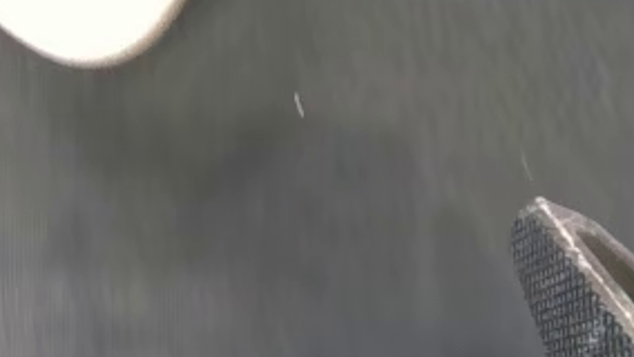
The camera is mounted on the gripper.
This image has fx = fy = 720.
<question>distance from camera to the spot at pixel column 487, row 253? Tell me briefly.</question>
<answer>Close to 20.6 centimeters.</answer>
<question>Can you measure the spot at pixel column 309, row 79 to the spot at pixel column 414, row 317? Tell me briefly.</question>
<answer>~7.2 centimeters</answer>
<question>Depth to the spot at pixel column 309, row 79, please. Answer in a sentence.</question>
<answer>That's 20.9 centimeters.</answer>
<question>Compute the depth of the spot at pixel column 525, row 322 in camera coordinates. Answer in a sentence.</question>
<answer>The depth is 20.3 centimeters.</answer>
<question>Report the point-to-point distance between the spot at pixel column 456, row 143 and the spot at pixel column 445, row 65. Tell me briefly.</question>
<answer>Around 2.3 centimeters, point to point.</answer>
